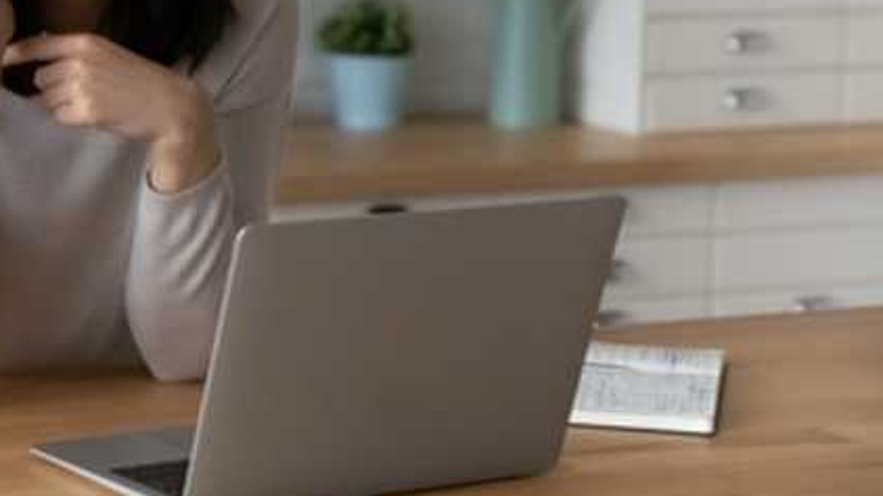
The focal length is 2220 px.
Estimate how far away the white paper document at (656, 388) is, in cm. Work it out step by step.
Edge pixels: (578, 382), (721, 393)
Physical span: about 12.5 cm
Span in the image = sqrt((721 - 578)^2 + (393 - 382)^2) = 143 px
Distance from the camera = focal length * physical span / span in the image = 2220 * 12.5 / 143 = 194.1 cm
